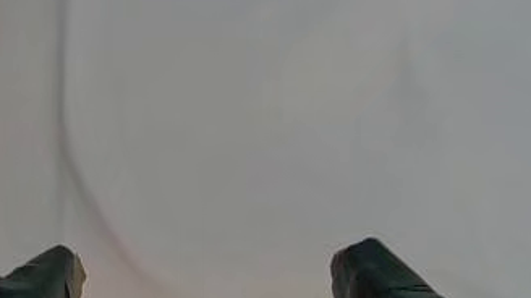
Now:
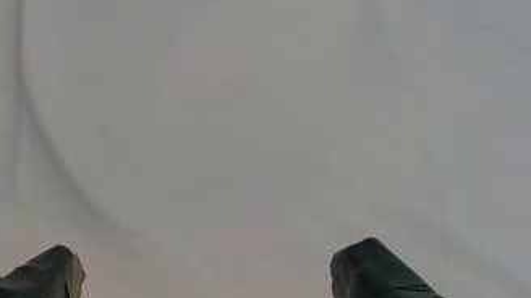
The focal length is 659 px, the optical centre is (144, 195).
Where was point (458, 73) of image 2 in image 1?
[494, 130]
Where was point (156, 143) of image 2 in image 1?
[197, 204]
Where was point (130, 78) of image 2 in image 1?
[169, 140]
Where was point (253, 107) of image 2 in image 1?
[291, 167]
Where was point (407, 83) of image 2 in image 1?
[443, 141]
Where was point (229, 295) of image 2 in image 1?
out of view
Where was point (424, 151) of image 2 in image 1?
[465, 208]
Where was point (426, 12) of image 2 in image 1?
[458, 70]
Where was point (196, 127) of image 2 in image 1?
[236, 187]
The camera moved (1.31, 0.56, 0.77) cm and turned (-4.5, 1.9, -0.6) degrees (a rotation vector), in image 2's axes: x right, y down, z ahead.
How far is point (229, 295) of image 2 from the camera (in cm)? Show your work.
In image 1: out of view, so can't triangulate
Estimated depth ≈ 36.0 cm
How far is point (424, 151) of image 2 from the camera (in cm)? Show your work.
In image 1: (465, 208)
Lens distortion: small
Without the rotation = (465, 208) rotated by (4.5, -1.9, 0.6) degrees = (439, 160)
Parallax in x = 439 - 424 = 15 px
Pixels from centre = 439 - 144 = 295 px
Depth = (focal length · move right - pixels from centre · move ahead) / parallax = (659 · 1.31 - 295 · 0.77) / 15 = (863.29 - 227.15) / 15 = 636.14 / 15 = 42.4 cm
